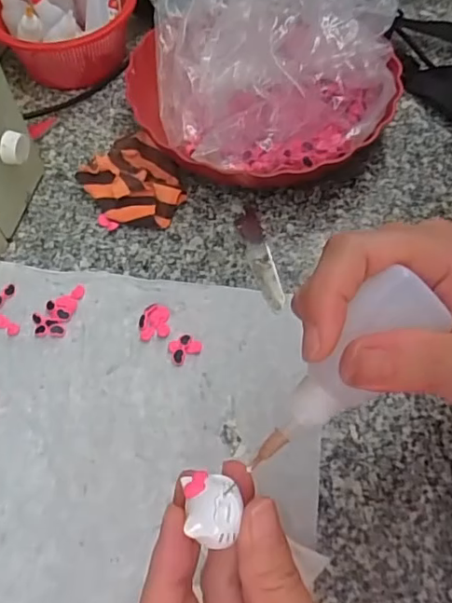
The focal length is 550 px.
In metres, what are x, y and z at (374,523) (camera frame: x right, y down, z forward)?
(0.090, 0.135, 0.361)

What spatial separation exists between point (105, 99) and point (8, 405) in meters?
0.328

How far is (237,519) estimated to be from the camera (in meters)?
0.204

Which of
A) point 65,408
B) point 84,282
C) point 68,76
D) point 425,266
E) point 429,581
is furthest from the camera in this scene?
point 68,76

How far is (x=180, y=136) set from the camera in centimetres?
48.7

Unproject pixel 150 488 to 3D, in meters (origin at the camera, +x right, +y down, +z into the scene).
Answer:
(-0.051, 0.121, 0.366)

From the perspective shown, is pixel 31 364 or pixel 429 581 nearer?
pixel 429 581

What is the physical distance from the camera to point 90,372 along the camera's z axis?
1.333 ft

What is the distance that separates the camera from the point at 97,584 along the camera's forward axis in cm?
34.1

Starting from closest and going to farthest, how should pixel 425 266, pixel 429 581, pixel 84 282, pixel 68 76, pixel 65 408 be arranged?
pixel 425 266
pixel 429 581
pixel 65 408
pixel 84 282
pixel 68 76

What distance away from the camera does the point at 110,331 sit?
0.423m

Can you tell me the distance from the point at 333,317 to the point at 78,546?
250 millimetres

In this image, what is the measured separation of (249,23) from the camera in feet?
1.522

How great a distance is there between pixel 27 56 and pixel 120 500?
429 mm

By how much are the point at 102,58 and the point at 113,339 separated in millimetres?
311

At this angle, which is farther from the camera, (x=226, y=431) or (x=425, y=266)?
(x=226, y=431)

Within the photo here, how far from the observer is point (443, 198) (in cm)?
48.1

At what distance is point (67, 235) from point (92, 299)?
72 millimetres

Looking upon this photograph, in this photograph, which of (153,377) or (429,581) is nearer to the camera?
(429,581)

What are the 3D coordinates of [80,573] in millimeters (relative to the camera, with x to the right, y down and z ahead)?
(-90, 164, 342)

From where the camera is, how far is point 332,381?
199mm

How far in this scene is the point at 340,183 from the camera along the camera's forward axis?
489 mm

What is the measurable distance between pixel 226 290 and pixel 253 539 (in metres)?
0.252
